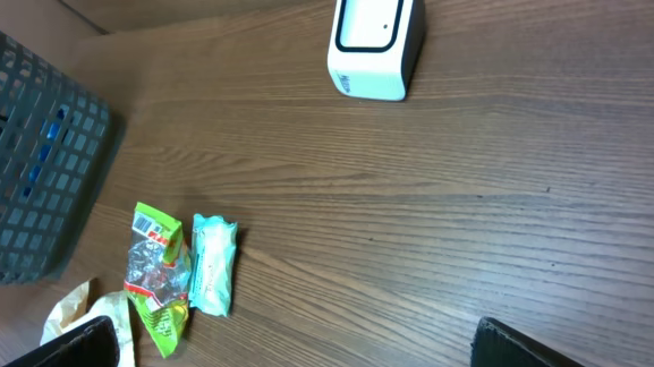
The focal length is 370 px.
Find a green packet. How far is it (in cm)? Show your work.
Position in the image: (158, 255)
Opposite edges: (153, 340), (162, 213)
Span in the image = √((162 − 153)² + (340 − 213)²) = 127 px
Actual span ≈ 16.6 cm
Depth = focal length × actual span ÷ span in the image = 370 × 16.6 ÷ 127 = 48.4 cm
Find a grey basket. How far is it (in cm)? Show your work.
Position in the image: (25, 137)
Opposite edges: (27, 49), (27, 281)
Span in the image = 281 − 49 = 232 px
Actual span ≈ 37.1 cm
Depth = focal length × actual span ÷ span in the image = 370 × 37.1 ÷ 232 = 59.2 cm
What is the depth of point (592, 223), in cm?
30.9
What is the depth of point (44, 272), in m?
0.634
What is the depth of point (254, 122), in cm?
53.5
